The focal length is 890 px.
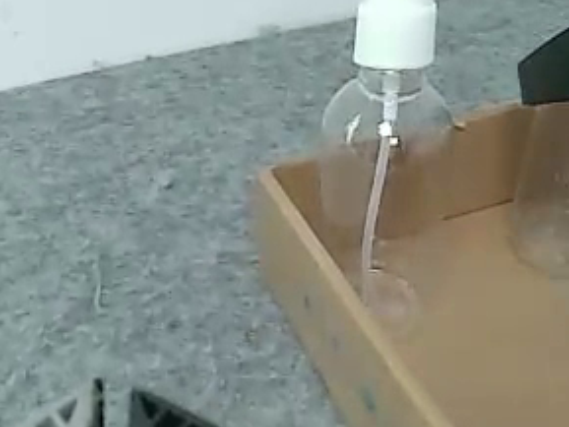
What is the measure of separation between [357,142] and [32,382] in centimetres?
14.0

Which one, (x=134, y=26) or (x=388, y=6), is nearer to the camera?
(x=388, y=6)

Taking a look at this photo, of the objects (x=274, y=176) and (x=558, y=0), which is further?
(x=558, y=0)

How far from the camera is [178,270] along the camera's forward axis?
0.35 metres

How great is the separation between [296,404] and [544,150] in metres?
0.13

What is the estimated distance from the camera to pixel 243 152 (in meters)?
0.41

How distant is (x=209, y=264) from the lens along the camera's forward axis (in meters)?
0.35

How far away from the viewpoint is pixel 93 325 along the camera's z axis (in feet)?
1.08

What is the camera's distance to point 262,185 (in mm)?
311

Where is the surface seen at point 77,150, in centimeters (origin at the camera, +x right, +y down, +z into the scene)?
(-9.5, -2.9, 40.7)

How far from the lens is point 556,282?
1.128ft

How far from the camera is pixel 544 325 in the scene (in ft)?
1.07

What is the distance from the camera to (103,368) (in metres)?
0.32

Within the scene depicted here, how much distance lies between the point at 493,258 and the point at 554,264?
0.02 m

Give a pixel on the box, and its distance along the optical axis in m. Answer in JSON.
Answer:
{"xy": [520, 370], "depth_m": 0.312}

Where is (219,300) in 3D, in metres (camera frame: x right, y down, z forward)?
(-0.025, 0.033, 0.340)

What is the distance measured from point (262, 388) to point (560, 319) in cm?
11.0
